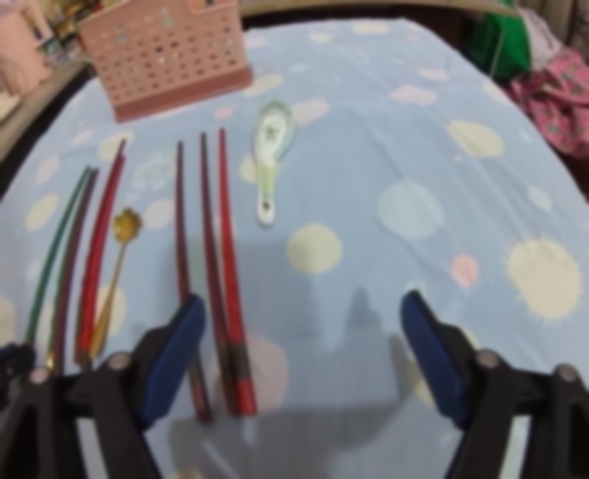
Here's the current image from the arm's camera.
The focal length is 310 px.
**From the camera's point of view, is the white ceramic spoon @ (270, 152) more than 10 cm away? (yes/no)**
yes

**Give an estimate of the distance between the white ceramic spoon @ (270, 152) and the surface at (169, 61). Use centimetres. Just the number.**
17.4

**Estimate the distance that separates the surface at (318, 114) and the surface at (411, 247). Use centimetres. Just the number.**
15.6

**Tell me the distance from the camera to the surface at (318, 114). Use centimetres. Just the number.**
26.5

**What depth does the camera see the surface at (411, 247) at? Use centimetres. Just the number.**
17.9

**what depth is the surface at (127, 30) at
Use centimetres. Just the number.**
23.2

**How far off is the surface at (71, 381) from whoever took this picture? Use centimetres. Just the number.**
6.3

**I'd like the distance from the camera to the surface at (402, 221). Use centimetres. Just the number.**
19.0

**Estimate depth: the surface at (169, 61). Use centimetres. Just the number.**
27.6

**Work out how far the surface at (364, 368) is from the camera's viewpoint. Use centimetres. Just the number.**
14.5

